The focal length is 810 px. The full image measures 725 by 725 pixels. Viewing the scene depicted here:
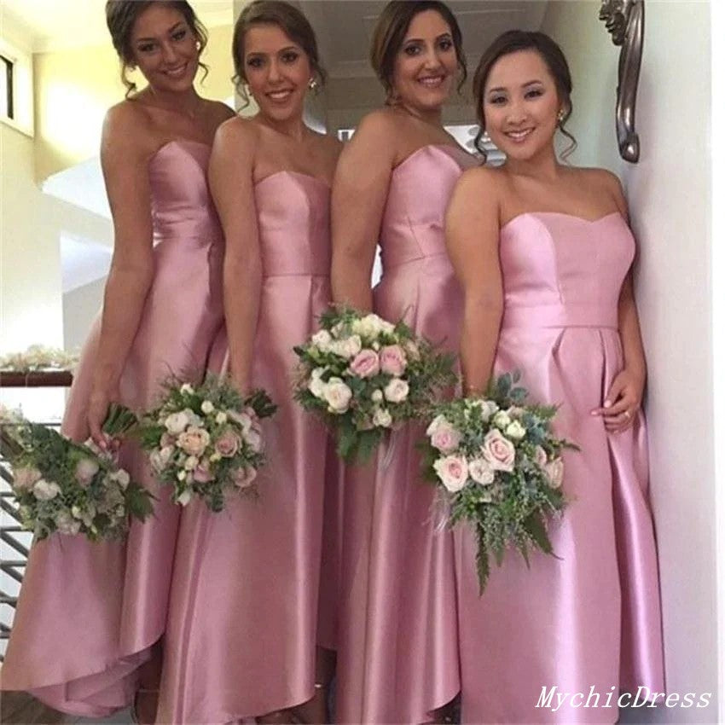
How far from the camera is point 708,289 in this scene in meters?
1.22

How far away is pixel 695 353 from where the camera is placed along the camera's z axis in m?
1.29

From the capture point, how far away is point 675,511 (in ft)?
4.64

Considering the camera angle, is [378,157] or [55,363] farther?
[55,363]

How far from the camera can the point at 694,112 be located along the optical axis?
4.17 feet

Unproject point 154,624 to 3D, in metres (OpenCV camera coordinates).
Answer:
(-0.44, 0.56, 1.72)

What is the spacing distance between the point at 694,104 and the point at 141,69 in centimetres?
118

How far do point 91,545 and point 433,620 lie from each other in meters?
0.77

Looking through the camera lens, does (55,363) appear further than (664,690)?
Yes

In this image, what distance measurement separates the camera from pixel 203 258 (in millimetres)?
1799

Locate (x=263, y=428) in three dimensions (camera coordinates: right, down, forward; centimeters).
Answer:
(-21, 14, 171)

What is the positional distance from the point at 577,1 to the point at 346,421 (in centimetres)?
142

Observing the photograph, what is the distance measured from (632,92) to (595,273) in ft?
1.09

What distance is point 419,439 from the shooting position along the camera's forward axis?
1.66 meters

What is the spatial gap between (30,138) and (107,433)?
56.8 inches

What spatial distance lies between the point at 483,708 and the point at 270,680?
43 cm

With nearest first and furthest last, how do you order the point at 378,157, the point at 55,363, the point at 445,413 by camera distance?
the point at 445,413, the point at 378,157, the point at 55,363

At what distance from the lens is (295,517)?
1.68 metres

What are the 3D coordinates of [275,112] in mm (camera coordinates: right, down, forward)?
(-188, -545, 1770)

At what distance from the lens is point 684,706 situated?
1375 mm

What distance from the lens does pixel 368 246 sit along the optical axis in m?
1.70

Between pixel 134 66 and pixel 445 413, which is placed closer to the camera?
pixel 445 413

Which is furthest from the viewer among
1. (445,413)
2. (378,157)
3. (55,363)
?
(55,363)
